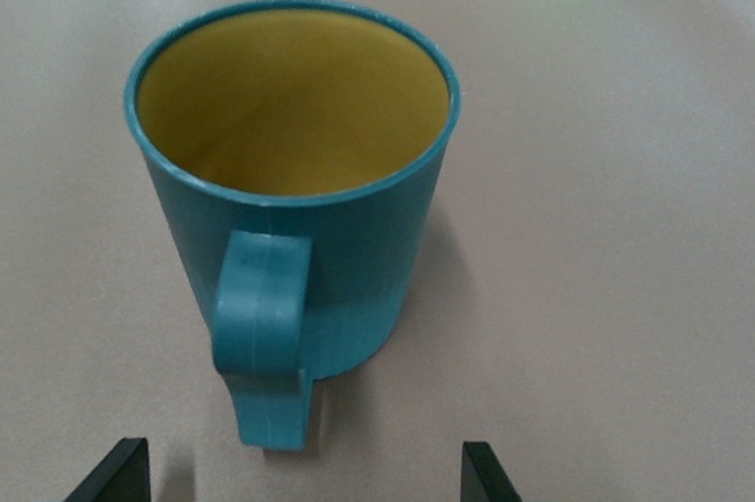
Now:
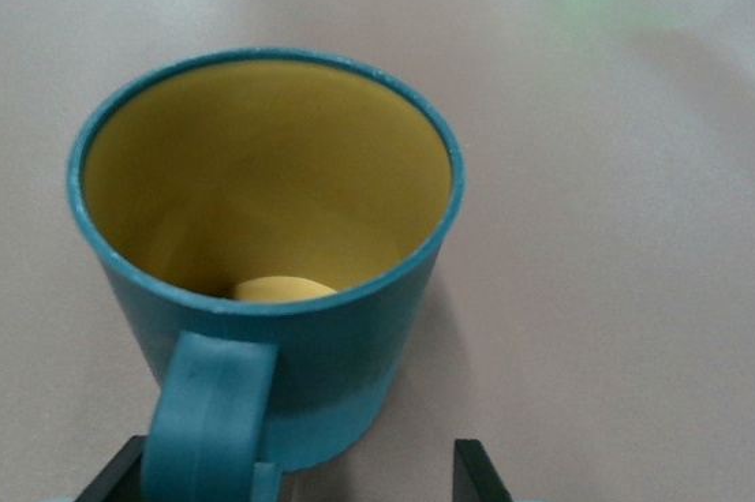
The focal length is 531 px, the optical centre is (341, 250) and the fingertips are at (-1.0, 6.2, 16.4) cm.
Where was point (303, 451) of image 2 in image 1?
[332, 356]
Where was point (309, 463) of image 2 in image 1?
[336, 370]
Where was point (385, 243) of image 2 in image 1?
[392, 165]
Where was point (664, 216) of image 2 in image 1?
[651, 149]
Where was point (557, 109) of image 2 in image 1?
[548, 56]
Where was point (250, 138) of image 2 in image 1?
[269, 81]
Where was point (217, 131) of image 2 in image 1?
[240, 75]
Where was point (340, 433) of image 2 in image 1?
[362, 341]
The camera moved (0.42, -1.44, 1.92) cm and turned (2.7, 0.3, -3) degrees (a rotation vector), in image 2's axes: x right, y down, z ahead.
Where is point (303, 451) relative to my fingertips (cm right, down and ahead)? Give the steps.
Match in image 1: (332, 356)
Lens distortion: small
Corrected for the turn = (332, 356) rotated by (-2.7, -0.3, 3) degrees = (323, 382)
Disparity in y = 382 - 451 = -69 px
Pixels from centre = 382 - 250 = 132 px
Depth = (focal length * move down - pixels from centre * move ahead) / disparity = (531 * (-1.44) - 132 * 1.92) / (-69) = (-764.64 - 253.44) / (-69) = -1018.08 / (-69) = 14.8 cm
Right of the camera = (x - centre x) * depth / focal length = (303 - 341) * 14.8 / 531 = -1.1 cm
Down from the camera = (y - centre y) * depth / focal length = (451 - 250) * 14.8 / 531 = 5.6 cm
From the fingertips = (right, down, depth) - fingertips = (-1.1, 5.6, 14.8) - (-1.0, 6.2, 16.4) = (-0.1, -0.6, -1.6) cm
If I closed now, would that point be between the fingertips? yes
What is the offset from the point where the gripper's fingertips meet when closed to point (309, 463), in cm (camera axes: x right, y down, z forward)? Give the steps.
Match in image 1: (336, 370)
Lens distortion: small
Corrected for the turn = (336, 370) rotated by (-2.7, -0.3, 3) degrees = (326, 396)
Disparity in y = 396 - 463 = -67 px
Pixels from centre = 396 - 250 = 146 px
Depth = (focal length * move down - pixels from centre * move ahead) / disparity = (531 * (-1.44) - 146 * 1.92) / (-67) = (-764.64 - 280.32) / (-67) = -1044.96 / (-67) = 15.6 cm
Right of the camera = (x - centre x) * depth / focal length = (309 - 341) * 15.6 / 531 = -0.9 cm
Down from the camera = (y - centre y) * depth / focal length = (463 - 250) * 15.6 / 531 = 6.3 cm
From the fingertips = (right, down, depth) - fingertips = (-0.9, 6.3, 15.6) - (-1.0, 6.2, 16.4) = (0.1, 0.1, -0.8) cm
If I closed now, would that point be between the fingertips? yes
